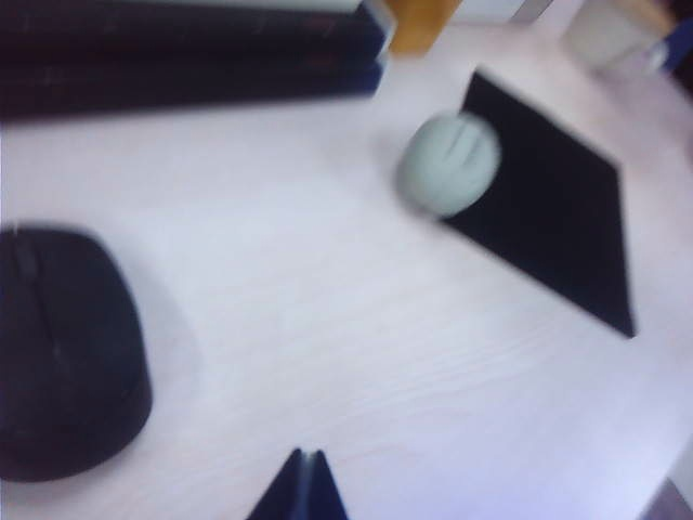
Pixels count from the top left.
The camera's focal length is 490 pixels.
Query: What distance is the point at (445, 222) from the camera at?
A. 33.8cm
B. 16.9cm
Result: A
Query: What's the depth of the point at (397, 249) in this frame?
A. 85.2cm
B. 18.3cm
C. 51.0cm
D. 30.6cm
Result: D
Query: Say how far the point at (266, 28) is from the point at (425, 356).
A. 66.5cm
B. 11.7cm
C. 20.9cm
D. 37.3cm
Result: C
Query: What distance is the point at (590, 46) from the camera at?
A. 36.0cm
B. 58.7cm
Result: B
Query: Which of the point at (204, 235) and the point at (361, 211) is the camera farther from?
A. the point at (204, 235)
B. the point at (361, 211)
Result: B
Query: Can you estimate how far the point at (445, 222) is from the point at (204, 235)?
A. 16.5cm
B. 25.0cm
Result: A
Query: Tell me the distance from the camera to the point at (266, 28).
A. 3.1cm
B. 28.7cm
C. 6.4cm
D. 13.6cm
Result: B
